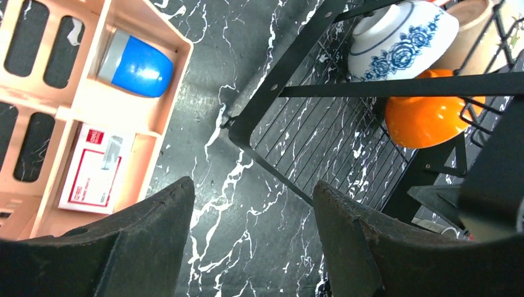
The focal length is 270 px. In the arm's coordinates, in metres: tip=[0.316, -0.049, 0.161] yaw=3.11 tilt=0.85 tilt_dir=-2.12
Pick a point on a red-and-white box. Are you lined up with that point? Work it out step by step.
Red-and-white box: at (102, 148)
Spot straight below the gripper: (185, 147)
Error right in the picture ≈ -0.073 m
Error up in the picture ≈ 0.010 m
Picture right, in the arm's axes = (cos(yaw), sin(yaw)) = (cos(3.11), sin(3.11)) = (-1.000, 0.032)
Picture up, in the arm's axes = (-sin(yaw), cos(yaw)) = (-0.032, -1.000)
Move = error right × picture right + error up × picture up = -0.073 × (-1.000, 0.032) + 0.010 × (-0.032, -1.000) = (0.073, -0.012) m
New position = tip + move = (0.316, -0.049) + (0.073, -0.012) = (0.389, -0.061) m
Distance to move = √(0.073² + (-0.012)²) = 0.074 m
Lined up (within 0.02 m)? 0.074 ≥ 0.02, so no
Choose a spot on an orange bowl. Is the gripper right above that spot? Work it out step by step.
Orange bowl: at (424, 123)
Spot straight below the gripper: (185, 147)
Error right in the picture ≈ 0.265 m
Error up in the picture ≈ 0.023 m
Picture right, in the arm's axes = (cos(yaw), sin(yaw)) = (cos(3.11), sin(3.11)) = (-1.000, 0.032)
Picture up, in the arm's axes = (-sin(yaw), cos(yaw)) = (-0.032, -1.000)
Move = error right × picture right + error up × picture up = 0.265 × (-1.000, 0.032) + 0.023 × (-0.032, -1.000) = (-0.266, -0.015) m
New position = tip + move = (0.316, -0.049) + (-0.266, -0.015) = (0.050, -0.064) m
Distance to move = √((-0.266)² + (-0.015)²) = 0.266 m
Lined up (within 0.02 m)? 0.266 ≥ 0.02, so no
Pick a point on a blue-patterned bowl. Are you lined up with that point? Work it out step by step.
Blue-patterned bowl: at (405, 36)
Spot straight below the gripper: (185, 147)
Error right in the picture ≈ 0.187 m
Error up in the picture ≈ 0.109 m
Picture right, in the arm's axes = (cos(yaw), sin(yaw)) = (cos(3.11), sin(3.11)) = (-1.000, 0.032)
Picture up, in the arm's axes = (-sin(yaw), cos(yaw)) = (-0.032, -1.000)
Move = error right × picture right + error up × picture up = 0.187 × (-1.000, 0.032) + 0.109 × (-0.032, -1.000) = (-0.190, -0.103) m
New position = tip + move = (0.316, -0.049) + (-0.190, -0.103) = (0.126, -0.152) m
Distance to move = √((-0.190)² + (-0.103)²) = 0.216 m
Lined up (within 0.02 m)? 0.216 ≥ 0.02, so no
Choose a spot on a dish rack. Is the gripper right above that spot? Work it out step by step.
Dish rack: at (337, 148)
Spot straight below the gripper: (185, 147)
Error right in the picture ≈ 0.215 m
Error up in the picture ≈ -0.017 m
Picture right, in the arm's axes = (cos(yaw), sin(yaw)) = (cos(3.11), sin(3.11)) = (-1.000, 0.032)
Picture up, in the arm's axes = (-sin(yaw), cos(yaw)) = (-0.032, -1.000)
Move = error right × picture right + error up × picture up = 0.215 × (-1.000, 0.032) + (-0.017) × (-0.032, -1.000) = (-0.214, 0.024) m
New position = tip + move = (0.316, -0.049) + (-0.214, 0.024) = (0.102, -0.025) m
Distance to move = √((-0.214)² + 0.024²) = 0.215 m
Lined up (within 0.02 m)? 0.215 ≥ 0.02, so no
